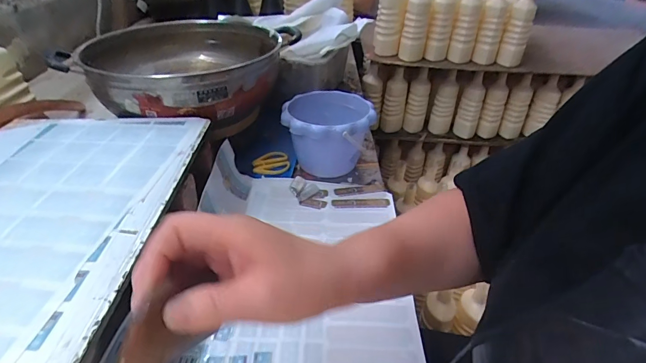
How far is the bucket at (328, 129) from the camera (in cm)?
68.5
